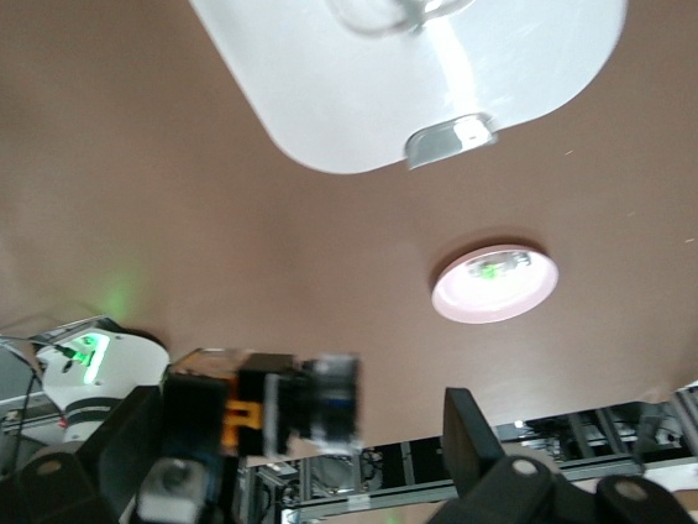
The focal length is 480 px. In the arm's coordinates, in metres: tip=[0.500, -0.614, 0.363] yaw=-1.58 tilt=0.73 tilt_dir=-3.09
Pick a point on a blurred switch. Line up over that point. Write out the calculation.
Blurred switch: at (292, 402)
Spot straight below the gripper: (302, 413)
Gap right in the picture ≈ -0.003 m
Gap up in the picture ≈ 0.006 m
Picture right, in the arm's axes = (cos(yaw), sin(yaw)) = (cos(-1.58), sin(-1.58)) = (-0.009, -1.000)
Picture up, in the arm's axes = (-sin(yaw), cos(yaw)) = (1.000, -0.009)
Move = gap right × picture right + gap up × picture up = -0.003 × (-0.009, -1.000) + 0.006 × (1.000, -0.009) = (0.006, 0.003) m
New position = tip + move = (0.500, -0.614) + (0.006, 0.003) = (0.506, -0.611) m
Distance to move = √(0.006² + 0.003²) = 0.007 m
Lined up before the move (within 0.02 m)? 0.007 < 0.02, so yes
